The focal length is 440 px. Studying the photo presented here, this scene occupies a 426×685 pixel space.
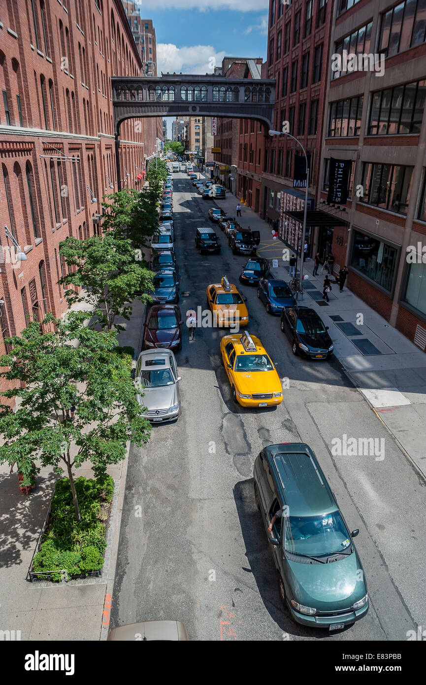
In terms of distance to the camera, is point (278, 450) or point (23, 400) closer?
point (23, 400)

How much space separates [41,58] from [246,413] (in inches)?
726

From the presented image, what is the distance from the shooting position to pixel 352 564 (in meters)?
8.78

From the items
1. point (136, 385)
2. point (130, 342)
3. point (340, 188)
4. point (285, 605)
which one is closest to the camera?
point (285, 605)

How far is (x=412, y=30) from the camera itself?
19781 millimetres

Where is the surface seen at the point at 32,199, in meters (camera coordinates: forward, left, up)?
(18.81, 7.78, 6.18)

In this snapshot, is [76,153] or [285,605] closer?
[285,605]

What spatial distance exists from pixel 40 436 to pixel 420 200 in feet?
62.4

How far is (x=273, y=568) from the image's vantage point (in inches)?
381

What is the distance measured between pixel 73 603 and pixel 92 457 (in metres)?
2.86

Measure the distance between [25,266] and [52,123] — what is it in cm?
962

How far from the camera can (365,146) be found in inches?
989

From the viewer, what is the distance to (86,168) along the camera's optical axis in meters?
30.6

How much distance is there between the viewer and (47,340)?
9.02 meters

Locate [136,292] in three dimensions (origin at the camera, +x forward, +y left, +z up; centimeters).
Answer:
(2580, 455, 296)

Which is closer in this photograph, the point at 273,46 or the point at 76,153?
the point at 76,153

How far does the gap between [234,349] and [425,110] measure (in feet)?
43.3

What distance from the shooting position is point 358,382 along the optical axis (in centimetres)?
1753

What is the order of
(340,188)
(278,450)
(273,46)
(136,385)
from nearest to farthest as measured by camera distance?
(278,450), (136,385), (340,188), (273,46)

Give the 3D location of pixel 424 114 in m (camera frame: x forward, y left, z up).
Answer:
(18.78, -9.13, 9.84)

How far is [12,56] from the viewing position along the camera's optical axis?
16.1m

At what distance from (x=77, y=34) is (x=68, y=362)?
94.3ft

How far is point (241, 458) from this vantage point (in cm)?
1323
